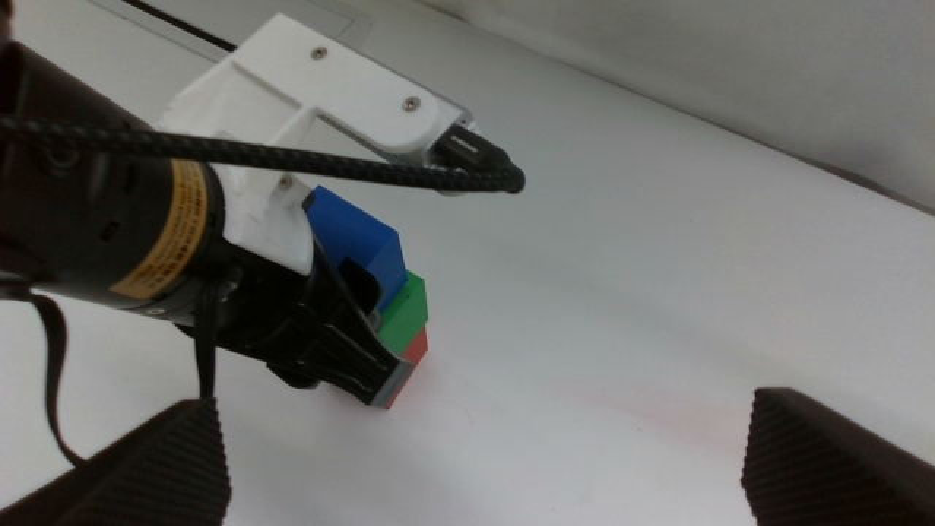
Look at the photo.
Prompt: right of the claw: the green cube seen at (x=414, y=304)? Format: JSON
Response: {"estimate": false}

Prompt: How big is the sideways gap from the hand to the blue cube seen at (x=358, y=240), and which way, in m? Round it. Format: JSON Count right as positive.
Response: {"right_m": -0.06}

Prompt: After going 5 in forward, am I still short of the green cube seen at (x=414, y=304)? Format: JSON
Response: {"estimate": true}

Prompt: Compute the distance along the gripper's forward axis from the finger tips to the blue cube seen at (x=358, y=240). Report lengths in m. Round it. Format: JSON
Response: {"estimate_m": 0.21}

